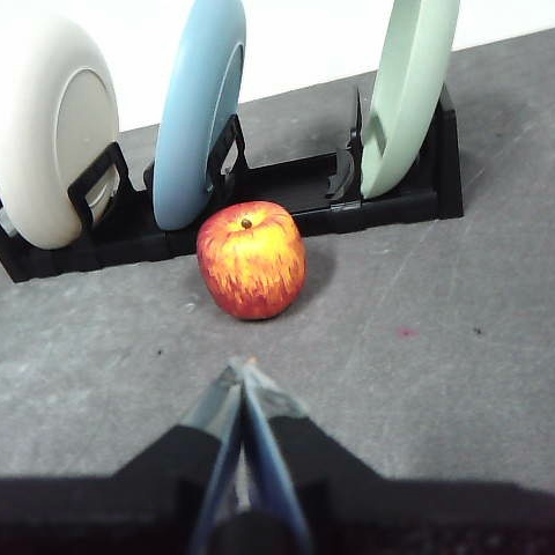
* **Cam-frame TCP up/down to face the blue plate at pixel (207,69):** up
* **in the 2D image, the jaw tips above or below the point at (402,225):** below
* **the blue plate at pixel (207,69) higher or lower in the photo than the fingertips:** higher
